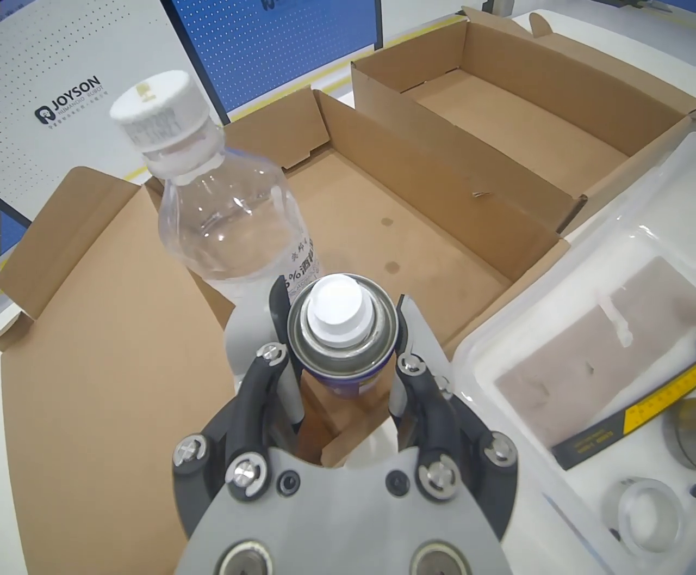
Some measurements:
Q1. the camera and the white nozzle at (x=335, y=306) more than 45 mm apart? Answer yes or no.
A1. Yes.

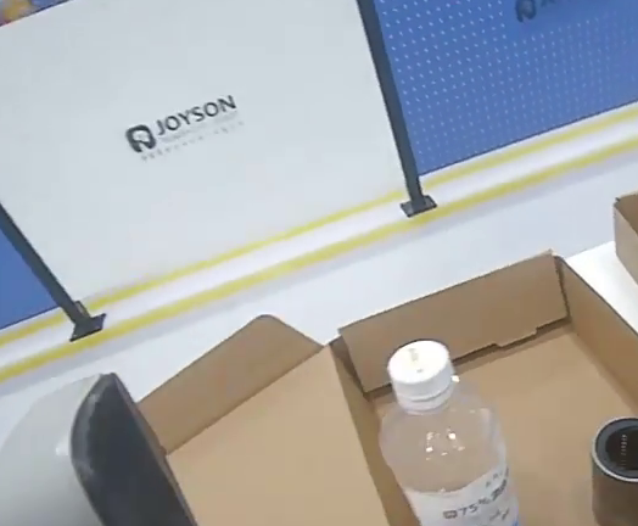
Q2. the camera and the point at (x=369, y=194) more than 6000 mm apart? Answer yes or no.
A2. No.

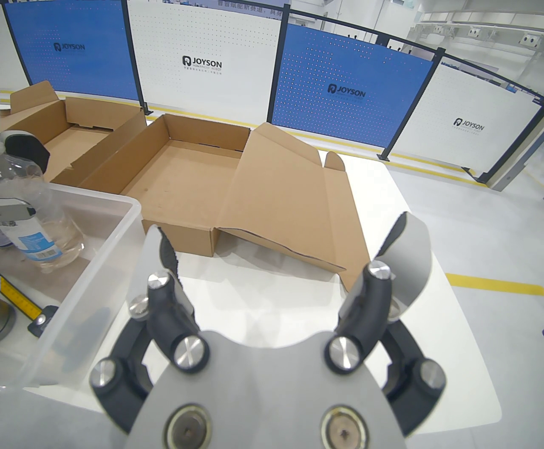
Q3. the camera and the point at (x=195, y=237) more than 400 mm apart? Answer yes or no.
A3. No.

